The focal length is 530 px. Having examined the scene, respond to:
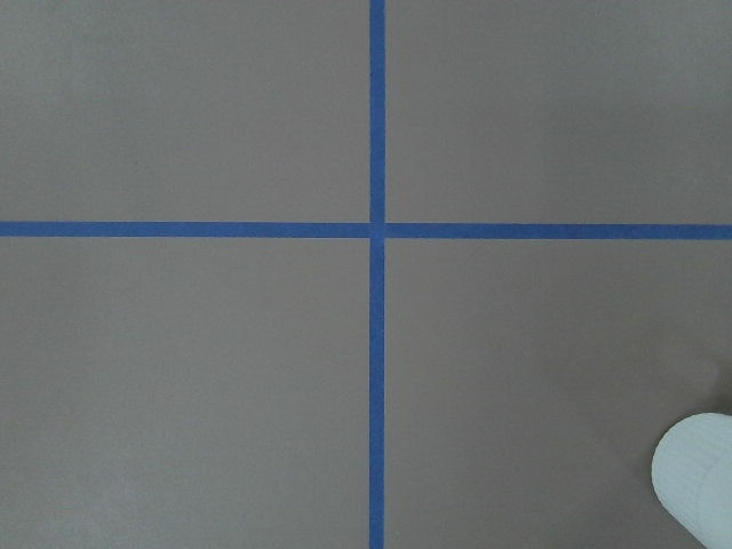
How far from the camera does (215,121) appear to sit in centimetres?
34.5

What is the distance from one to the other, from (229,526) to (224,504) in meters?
0.01

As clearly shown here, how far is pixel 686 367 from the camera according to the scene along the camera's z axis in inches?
13.76

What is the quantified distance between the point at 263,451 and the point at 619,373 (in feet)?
0.79

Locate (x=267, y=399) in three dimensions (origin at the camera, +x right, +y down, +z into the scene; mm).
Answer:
(-66, 81, 351)

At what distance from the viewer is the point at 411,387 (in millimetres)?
351

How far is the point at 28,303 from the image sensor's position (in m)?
0.35

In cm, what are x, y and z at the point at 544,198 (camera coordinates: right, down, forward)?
(11.6, -5.1, 34.6)

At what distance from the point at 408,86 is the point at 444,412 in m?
0.21

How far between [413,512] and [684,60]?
13.58 inches

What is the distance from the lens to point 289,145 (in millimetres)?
345

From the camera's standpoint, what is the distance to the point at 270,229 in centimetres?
34.7

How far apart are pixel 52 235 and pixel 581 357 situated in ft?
1.17

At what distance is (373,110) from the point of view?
344 millimetres

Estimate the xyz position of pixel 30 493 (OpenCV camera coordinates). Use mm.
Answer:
(-225, 145, 354)

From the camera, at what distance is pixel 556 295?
1.143 feet

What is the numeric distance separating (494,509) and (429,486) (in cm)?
4.6

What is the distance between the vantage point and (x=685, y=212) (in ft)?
1.13
